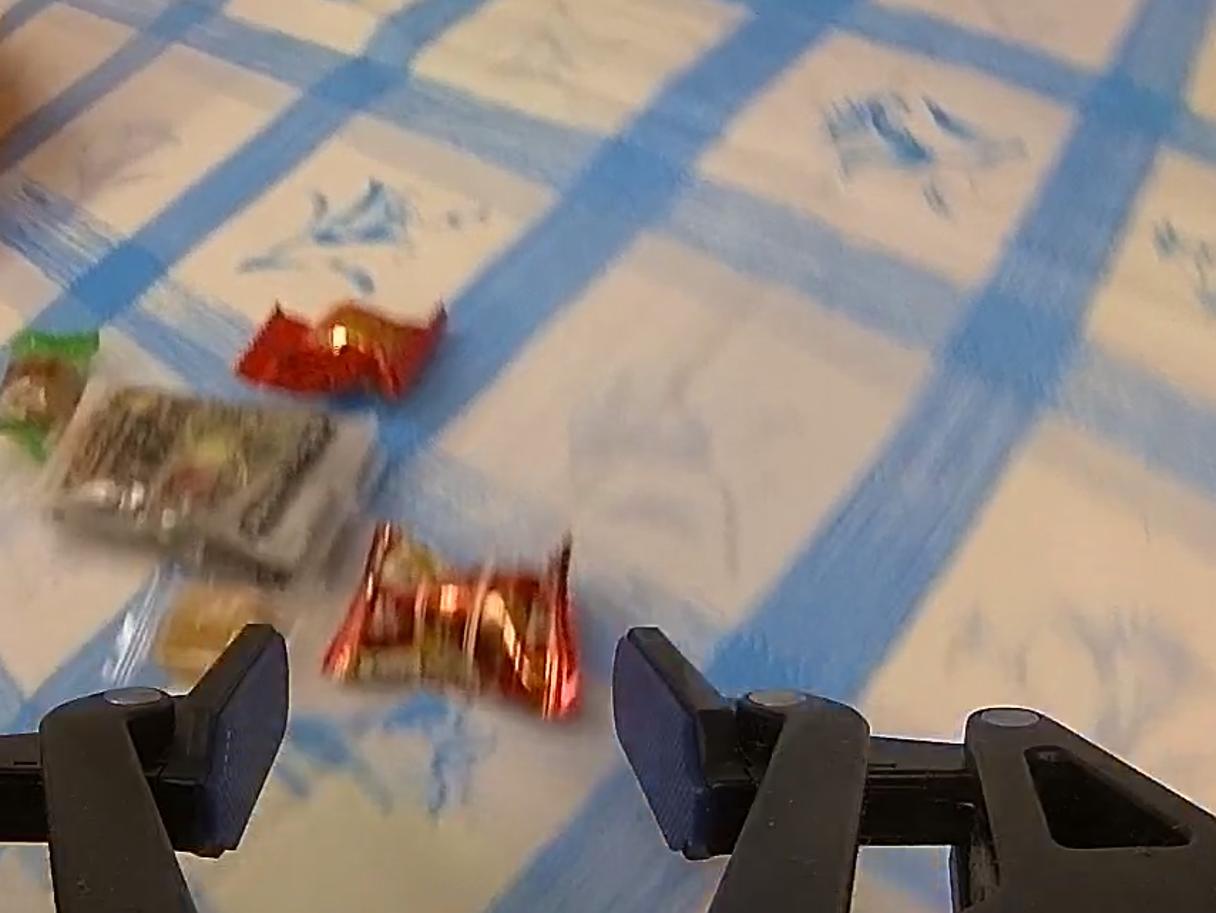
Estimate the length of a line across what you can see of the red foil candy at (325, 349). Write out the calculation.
True size ~ 4.7 cm
Edge pixels: (249, 347), (432, 353)
Size in pixels = sqrt((432 - 249)**2 + (353 - 347)**2) = 183 px
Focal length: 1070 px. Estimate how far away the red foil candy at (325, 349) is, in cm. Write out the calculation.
Distance = focal length * true size / size in pixels = 1070 * 4.7 / 183 = 27.5 cm
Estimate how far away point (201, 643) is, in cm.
22.4
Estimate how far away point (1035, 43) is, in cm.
30.2
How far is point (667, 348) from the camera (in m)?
0.259
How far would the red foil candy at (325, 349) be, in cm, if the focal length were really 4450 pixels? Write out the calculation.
Distance = focal length * true size / size in pixels = 4450 * 4.7 / 183 = 114.3 cm
